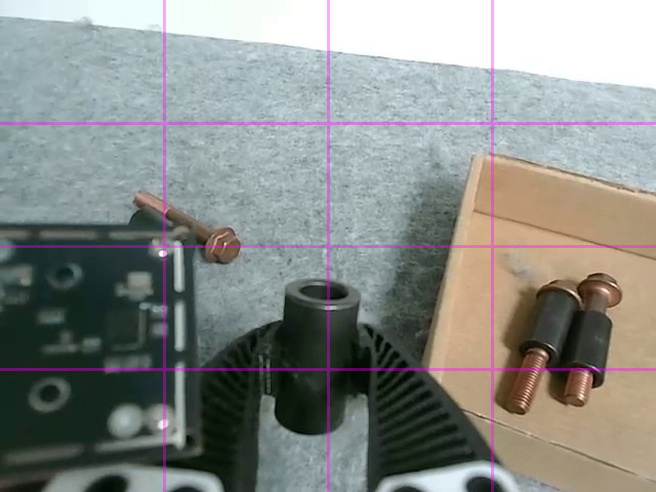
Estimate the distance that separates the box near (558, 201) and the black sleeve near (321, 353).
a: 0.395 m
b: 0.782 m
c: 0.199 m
c: 0.199 m

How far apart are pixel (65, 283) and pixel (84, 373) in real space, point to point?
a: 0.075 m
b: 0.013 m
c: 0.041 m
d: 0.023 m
b: 0.013 m

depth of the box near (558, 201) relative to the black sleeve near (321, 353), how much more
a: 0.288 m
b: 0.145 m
b: 0.145 m

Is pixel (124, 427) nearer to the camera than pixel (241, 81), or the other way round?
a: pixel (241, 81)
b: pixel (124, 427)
b: pixel (124, 427)

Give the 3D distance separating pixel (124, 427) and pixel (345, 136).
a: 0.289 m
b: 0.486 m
a: 0.289 m

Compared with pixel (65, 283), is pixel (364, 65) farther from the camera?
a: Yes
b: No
a: Yes

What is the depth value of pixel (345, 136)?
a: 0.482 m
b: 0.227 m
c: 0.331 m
c: 0.331 m

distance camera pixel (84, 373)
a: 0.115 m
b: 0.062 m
b: 0.062 m

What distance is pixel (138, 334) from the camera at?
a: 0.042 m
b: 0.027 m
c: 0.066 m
c: 0.066 m

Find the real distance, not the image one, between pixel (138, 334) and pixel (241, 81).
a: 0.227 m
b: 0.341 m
b: 0.341 m

